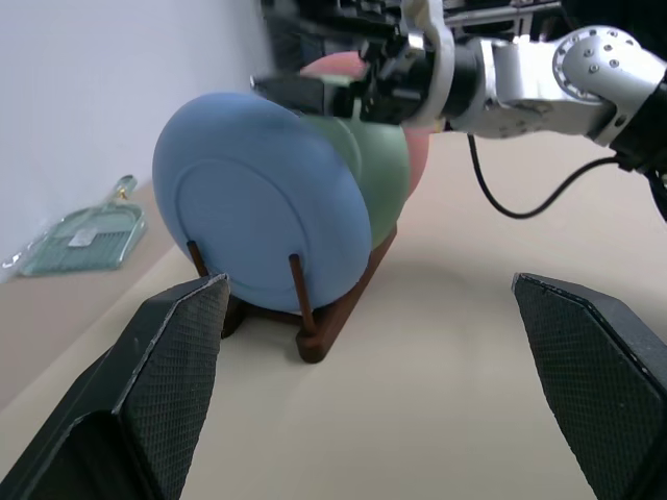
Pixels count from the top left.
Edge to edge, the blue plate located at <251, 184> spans 17.4cm.
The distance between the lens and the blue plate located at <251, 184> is 27.1cm.
